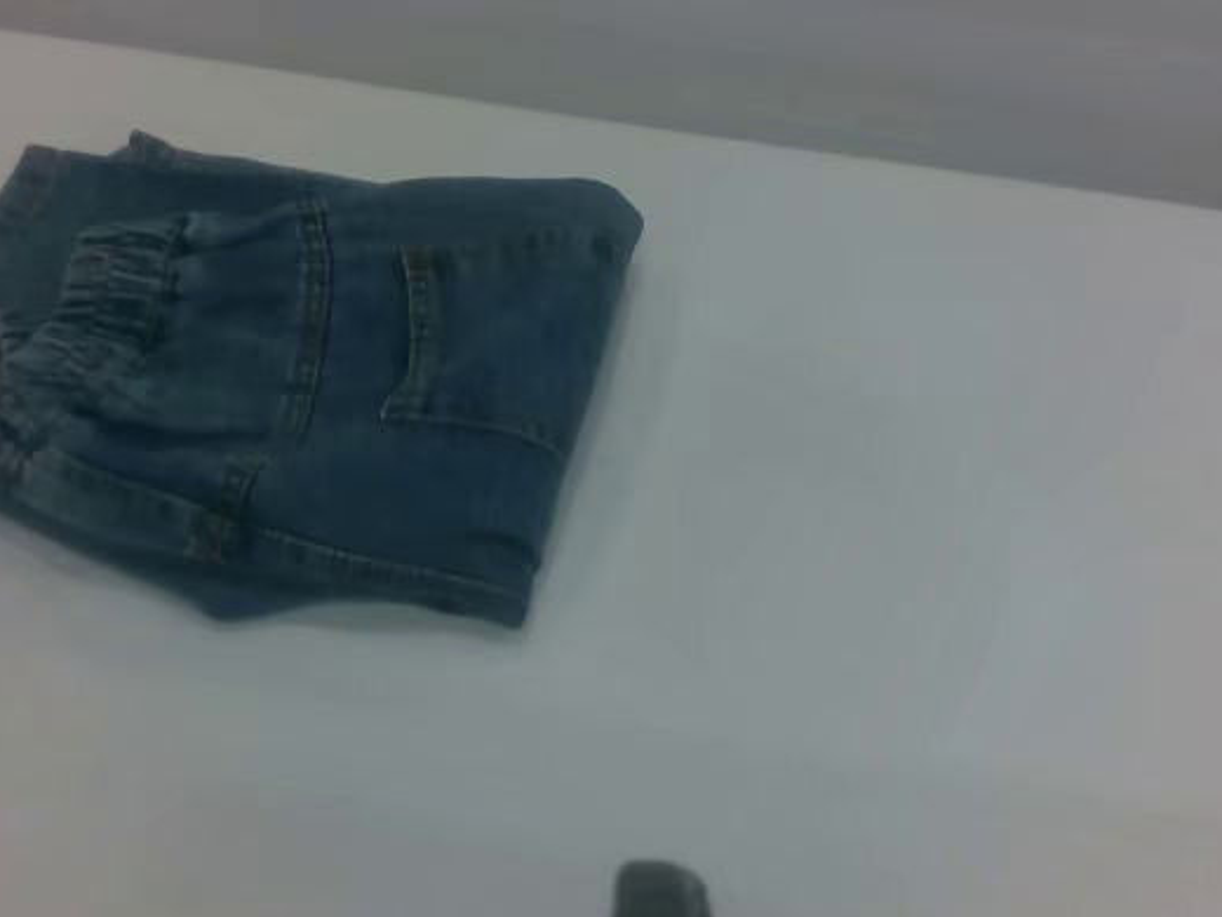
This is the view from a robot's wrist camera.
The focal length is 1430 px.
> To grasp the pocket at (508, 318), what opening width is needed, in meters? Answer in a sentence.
The pocket at (508, 318) is approximately 0.085 meters in width.
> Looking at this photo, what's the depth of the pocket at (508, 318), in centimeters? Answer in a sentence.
In camera coordinates, the pocket at (508, 318) has a depth of 61.2 centimeters.
